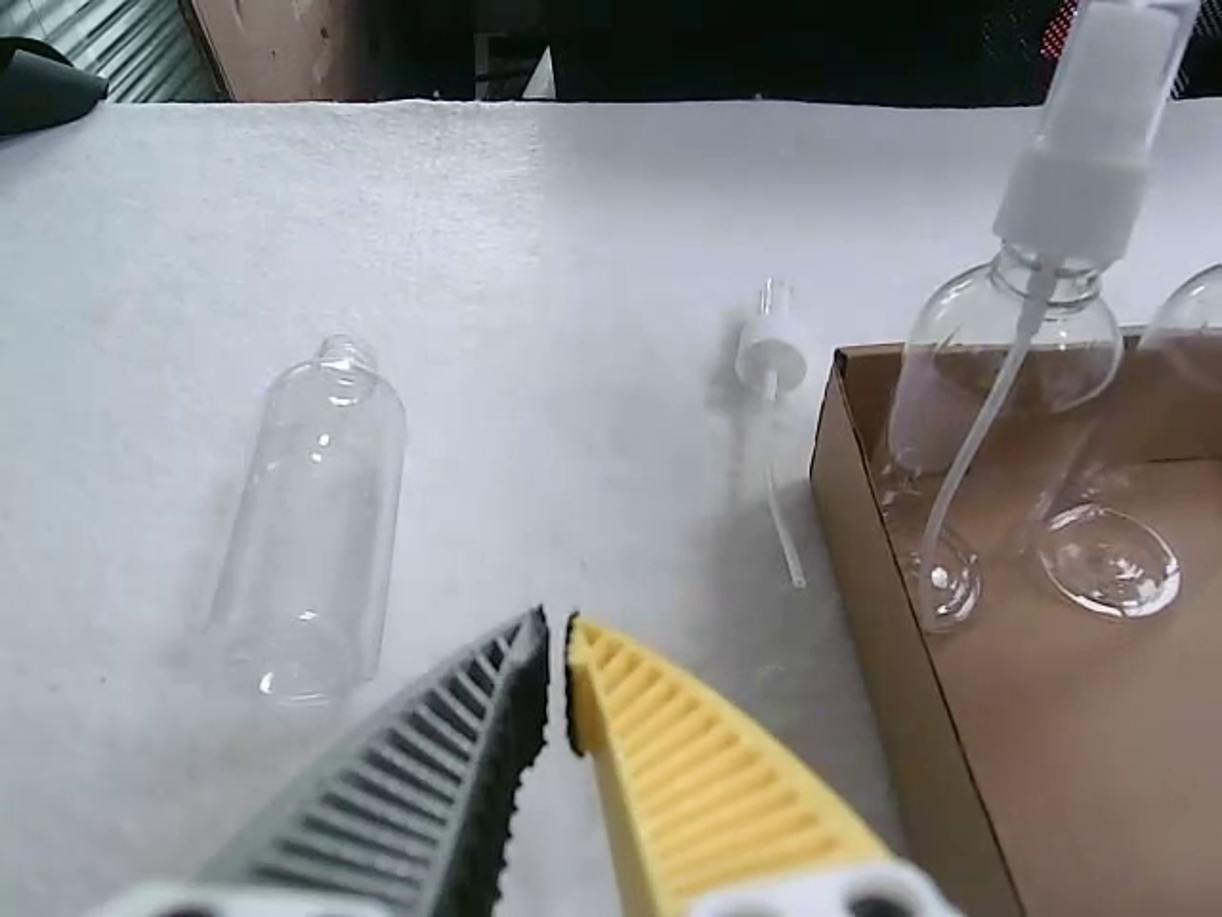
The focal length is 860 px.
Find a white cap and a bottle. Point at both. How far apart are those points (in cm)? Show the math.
White cap: at (1075, 191), depth ≈ 14.8 cm
Bottle: at (298, 602), depth ≈ 23.9 cm
Difference across the image ≈ 18.7 cm
Depth difference = 23.9 - 14.8 = 9.1 cm
Total distance = √(difference across the image² + depth difference²) = √(18.7² + 9.1²) = 20.8 cm
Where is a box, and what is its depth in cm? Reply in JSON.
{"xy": [1051, 730], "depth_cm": 21.1}
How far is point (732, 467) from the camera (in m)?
0.271
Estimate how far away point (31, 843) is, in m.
0.197
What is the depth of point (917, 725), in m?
0.183
